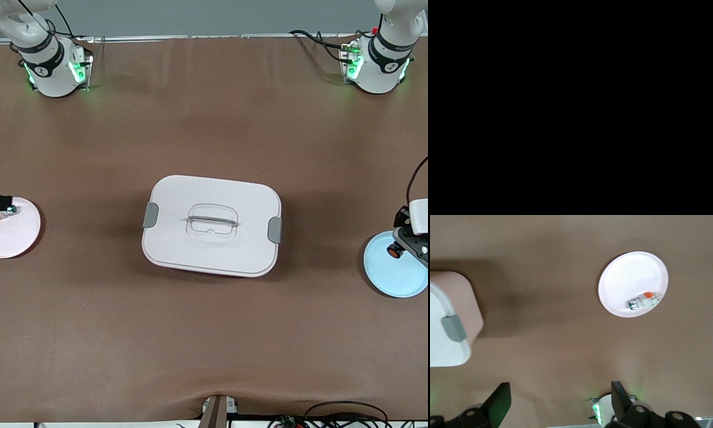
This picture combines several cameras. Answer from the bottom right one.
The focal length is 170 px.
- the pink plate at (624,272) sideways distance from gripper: right 6.1 inches
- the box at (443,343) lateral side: left
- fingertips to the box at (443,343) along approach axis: 9.5 inches
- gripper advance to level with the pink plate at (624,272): 12.5 inches
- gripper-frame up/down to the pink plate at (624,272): up 6.2 inches
